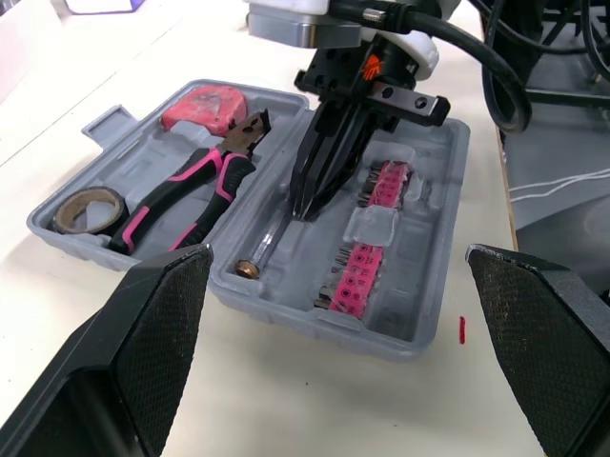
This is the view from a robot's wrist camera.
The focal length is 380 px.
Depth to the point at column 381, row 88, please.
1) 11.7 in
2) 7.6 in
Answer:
2
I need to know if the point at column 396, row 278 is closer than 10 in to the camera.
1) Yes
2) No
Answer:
1
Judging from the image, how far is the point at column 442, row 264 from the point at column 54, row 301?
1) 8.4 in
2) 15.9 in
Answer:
1
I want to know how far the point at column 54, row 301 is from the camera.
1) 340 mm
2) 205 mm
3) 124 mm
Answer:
2
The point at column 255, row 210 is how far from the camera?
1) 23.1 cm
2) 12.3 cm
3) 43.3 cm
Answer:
1
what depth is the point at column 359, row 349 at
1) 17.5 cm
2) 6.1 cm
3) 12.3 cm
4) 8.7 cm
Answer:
1
